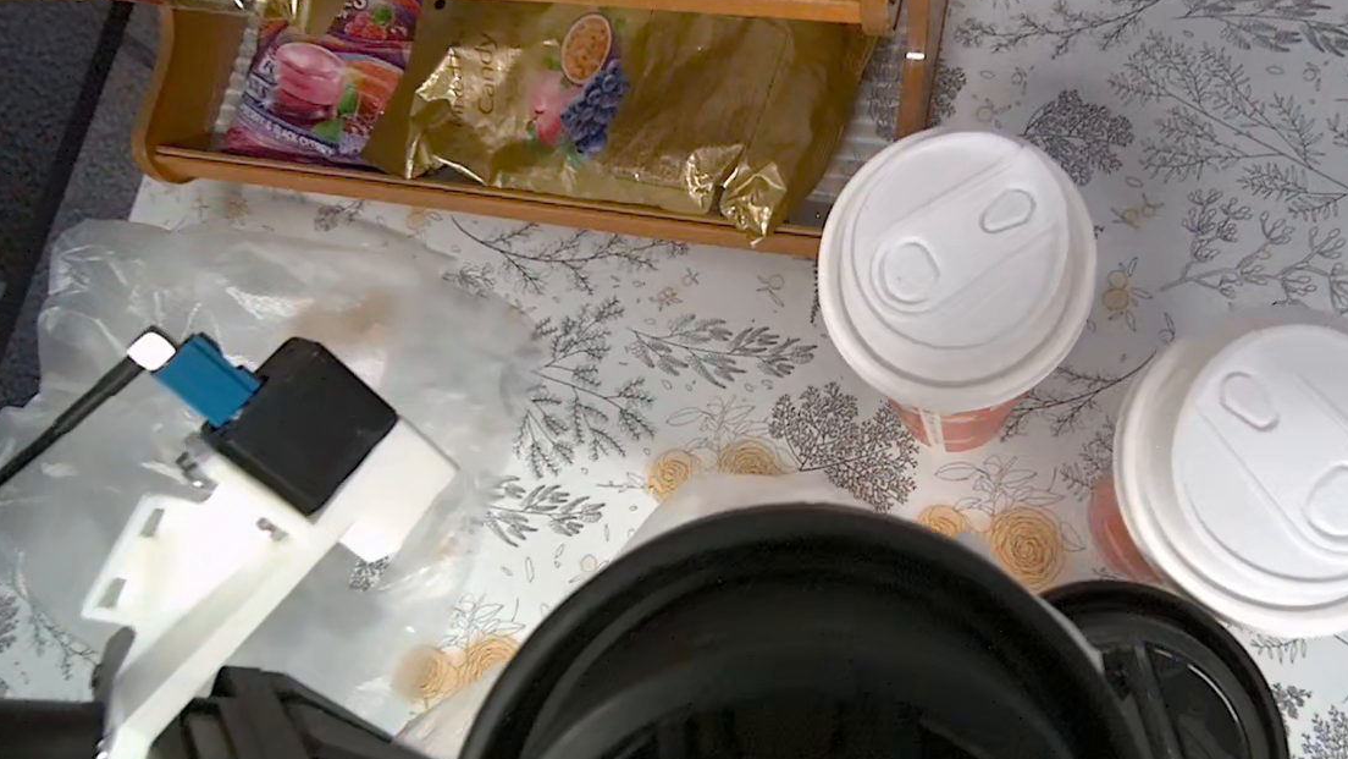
The white lid located at column 959, row 259 — how wide is it in reality, in mm? A rough figure will do. Just the number. 88
At what distance from the camera does the white lid located at column 959, row 259 appear, in mm? A rough figure will do. Just the number. 257
If you stretched a string from the white lid located at column 959, row 259 straight to the black lid located at column 1186, row 682, how long would it be, in mm? A rough figure will do. Just the number. 131
